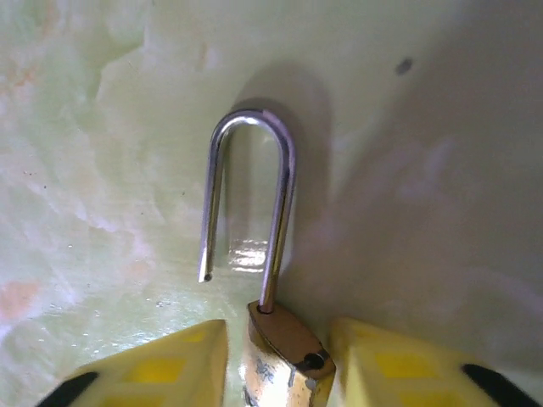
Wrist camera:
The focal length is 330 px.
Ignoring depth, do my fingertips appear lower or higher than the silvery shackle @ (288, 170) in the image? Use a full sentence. In the image, the fingertips appear lower than the silvery shackle @ (288, 170).
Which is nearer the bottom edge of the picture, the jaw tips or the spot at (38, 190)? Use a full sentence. The jaw tips are closer to the bottom edge than the spot at (38, 190).
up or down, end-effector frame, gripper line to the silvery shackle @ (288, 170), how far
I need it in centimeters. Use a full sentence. Measured in the wrist cam image, the silvery shackle @ (288, 170)'s vertical distance from the end effector's aim line is 4.6 cm up.
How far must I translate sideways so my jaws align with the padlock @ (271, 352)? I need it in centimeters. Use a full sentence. The sideways correction needed to align the end effector with the padlock @ (271, 352) is 0.2 cm left.
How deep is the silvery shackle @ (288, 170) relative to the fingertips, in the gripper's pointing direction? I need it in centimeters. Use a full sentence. Only counting the approach direction, the silvery shackle @ (288, 170) is forward of the fingertip plane by 0.8 cm.
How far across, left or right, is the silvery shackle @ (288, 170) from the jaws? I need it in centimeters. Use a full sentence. Lining my fingers up with the silvery shackle @ (288, 170) takes a sideways move of 0.2 cm right.
